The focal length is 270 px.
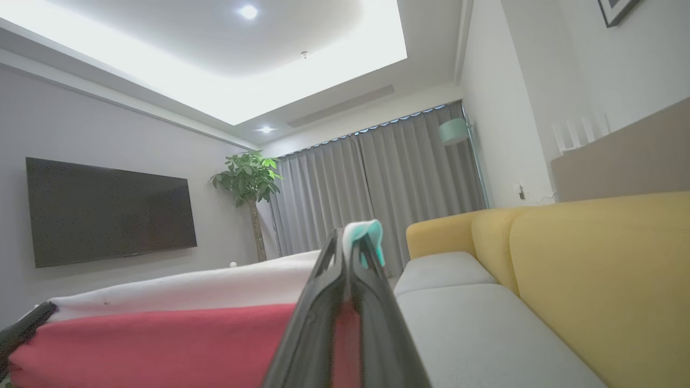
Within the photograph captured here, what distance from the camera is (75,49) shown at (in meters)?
1.96

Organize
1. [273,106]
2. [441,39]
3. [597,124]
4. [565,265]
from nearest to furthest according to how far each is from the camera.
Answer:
[565,265]
[597,124]
[441,39]
[273,106]

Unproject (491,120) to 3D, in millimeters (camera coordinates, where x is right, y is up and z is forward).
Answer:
(1242, 810, 2228)

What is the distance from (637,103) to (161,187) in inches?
127.76

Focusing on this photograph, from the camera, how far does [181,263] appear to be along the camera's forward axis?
2.55 m

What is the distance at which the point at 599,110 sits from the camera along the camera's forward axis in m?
1.24

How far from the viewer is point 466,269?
1.64m

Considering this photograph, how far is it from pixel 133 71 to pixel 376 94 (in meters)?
2.57

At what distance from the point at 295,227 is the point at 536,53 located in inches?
131.89

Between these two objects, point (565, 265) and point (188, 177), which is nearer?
point (565, 265)

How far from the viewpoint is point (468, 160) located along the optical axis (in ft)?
10.76

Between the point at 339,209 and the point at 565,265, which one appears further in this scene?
the point at 339,209

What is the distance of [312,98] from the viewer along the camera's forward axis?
3.27 meters

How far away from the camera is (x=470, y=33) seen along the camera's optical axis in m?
2.26

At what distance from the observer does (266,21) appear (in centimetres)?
205.7

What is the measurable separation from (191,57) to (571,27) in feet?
9.10

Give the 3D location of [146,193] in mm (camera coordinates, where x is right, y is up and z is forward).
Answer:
(-1756, 199, 2303)

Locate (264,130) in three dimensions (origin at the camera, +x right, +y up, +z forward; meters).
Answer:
(-1.178, 1.253, 3.871)

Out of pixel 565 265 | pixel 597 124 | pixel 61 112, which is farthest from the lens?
pixel 61 112

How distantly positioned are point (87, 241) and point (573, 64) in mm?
3214

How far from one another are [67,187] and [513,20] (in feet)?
10.01

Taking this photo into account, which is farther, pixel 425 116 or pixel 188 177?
pixel 425 116

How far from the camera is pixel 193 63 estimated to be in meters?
2.39
